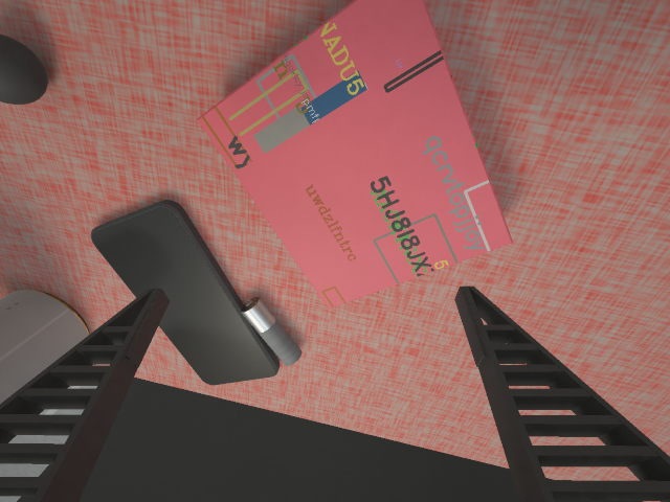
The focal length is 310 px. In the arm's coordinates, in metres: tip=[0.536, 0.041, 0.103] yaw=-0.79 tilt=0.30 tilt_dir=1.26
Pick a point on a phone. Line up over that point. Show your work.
Phone: pixel (191, 289)
Going straight down, the gripper lands at: (337, 220)
Error right in the picture ≈ -0.096 m
Error up in the picture ≈ -0.057 m
Picture right, in the arm's axes = (cos(yaw), sin(yaw)) = (cos(-0.79), sin(-0.79)) = (0.704, -0.710)
Picture up, in the arm's axes = (-sin(yaw), cos(yaw)) = (0.710, 0.704)
Move = error right × picture right + error up × picture up = -0.096 × (0.704, -0.710) + (-0.057) × (0.710, 0.704) = (-0.108, 0.028) m
Target = tip + move = (0.536, 0.041) + (-0.108, 0.028) = (0.428, 0.069) m
Length of the move = √((-0.108)² + 0.028²) = 0.112 m
Already lined up (within 0.02 m)? 0.112 ≥ 0.02, so no
